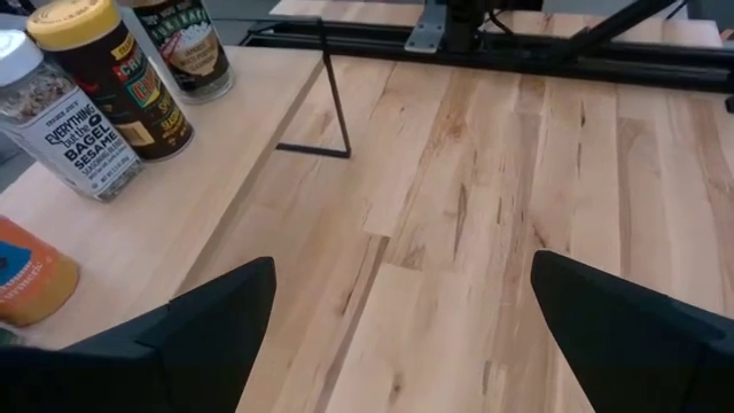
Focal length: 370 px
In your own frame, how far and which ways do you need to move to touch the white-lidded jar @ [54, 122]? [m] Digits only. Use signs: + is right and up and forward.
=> -0.202, +0.030, +0.130
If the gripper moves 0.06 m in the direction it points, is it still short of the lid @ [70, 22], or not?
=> yep
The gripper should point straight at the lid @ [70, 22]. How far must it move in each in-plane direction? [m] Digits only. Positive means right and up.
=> -0.182, +0.085
